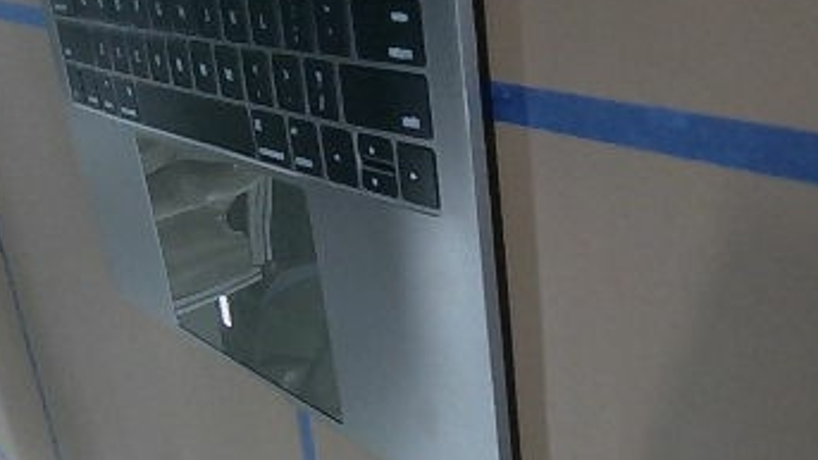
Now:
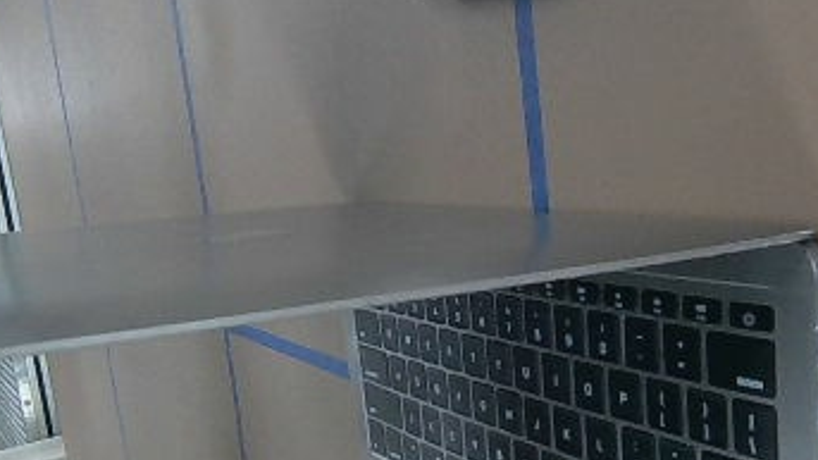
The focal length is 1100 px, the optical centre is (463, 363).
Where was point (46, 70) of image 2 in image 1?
out of view
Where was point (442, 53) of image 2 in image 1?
out of view
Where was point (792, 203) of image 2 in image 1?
out of view
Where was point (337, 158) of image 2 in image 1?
out of view
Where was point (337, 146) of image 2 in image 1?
out of view
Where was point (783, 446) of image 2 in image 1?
out of view
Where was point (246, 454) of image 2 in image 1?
out of view
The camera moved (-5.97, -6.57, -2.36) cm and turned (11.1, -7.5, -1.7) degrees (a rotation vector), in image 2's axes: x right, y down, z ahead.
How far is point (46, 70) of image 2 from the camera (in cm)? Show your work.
Match in image 1: out of view, so can't triangulate
Depth: about 108.0 cm
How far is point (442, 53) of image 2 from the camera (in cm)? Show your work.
Match in image 1: out of view, so can't triangulate
Depth: about 42.8 cm
